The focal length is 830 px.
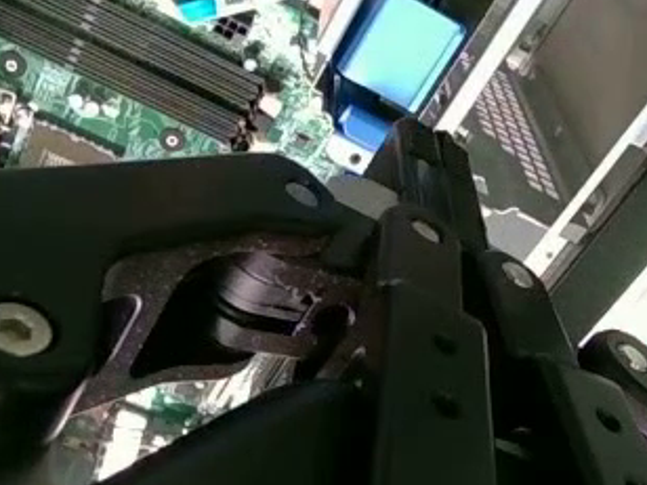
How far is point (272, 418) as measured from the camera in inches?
3.26

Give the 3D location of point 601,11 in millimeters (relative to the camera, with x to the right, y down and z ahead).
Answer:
(109, -91, 318)

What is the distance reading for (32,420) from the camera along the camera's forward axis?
2.80 inches

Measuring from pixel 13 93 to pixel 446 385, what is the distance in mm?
327

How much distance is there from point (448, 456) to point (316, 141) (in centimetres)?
30.9

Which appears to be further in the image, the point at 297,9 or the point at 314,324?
the point at 297,9

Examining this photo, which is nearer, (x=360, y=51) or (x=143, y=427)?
(x=360, y=51)

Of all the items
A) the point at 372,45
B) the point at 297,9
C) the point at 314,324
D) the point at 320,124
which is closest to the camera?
the point at 314,324

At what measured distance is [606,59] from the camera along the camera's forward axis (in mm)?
295

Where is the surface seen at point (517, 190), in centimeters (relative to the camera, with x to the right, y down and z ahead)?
(5.9, -1.6, 24.7)

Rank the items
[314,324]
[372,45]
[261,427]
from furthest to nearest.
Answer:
[372,45] > [314,324] > [261,427]

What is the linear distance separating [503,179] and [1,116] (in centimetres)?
23.6

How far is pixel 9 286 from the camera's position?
0.250 feet

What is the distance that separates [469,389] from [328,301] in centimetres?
3.1

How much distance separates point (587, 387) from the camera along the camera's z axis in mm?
100

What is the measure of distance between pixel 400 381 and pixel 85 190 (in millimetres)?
41

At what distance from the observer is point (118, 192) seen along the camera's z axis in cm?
9.6

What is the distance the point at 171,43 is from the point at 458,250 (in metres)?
0.258

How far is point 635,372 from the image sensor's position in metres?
0.117

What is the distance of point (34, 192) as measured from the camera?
3.51 inches

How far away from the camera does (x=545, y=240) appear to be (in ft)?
0.747

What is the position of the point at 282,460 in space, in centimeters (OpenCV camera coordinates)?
(-0.4, 2.1, 7.9)

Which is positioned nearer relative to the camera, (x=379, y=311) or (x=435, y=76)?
(x=379, y=311)
